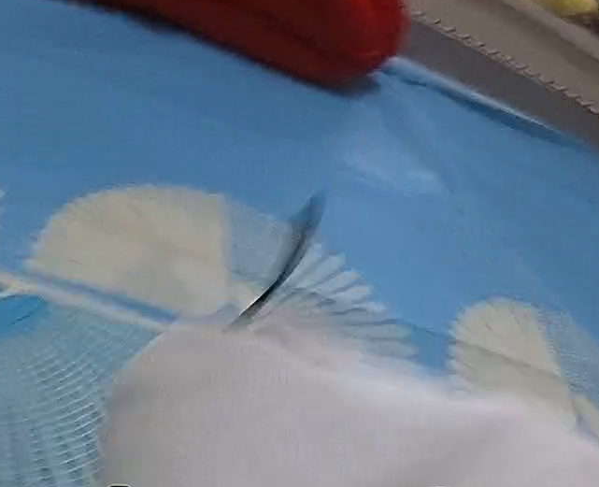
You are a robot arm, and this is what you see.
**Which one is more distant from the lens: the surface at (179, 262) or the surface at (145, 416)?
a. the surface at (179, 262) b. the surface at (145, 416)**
a

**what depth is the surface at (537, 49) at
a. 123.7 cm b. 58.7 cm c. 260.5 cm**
a

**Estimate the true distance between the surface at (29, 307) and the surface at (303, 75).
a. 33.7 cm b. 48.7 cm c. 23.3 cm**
b

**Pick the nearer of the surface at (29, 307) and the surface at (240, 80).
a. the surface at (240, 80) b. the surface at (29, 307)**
b

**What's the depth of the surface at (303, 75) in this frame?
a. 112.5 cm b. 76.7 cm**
b

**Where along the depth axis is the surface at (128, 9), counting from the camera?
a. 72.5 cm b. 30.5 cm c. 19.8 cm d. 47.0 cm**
a

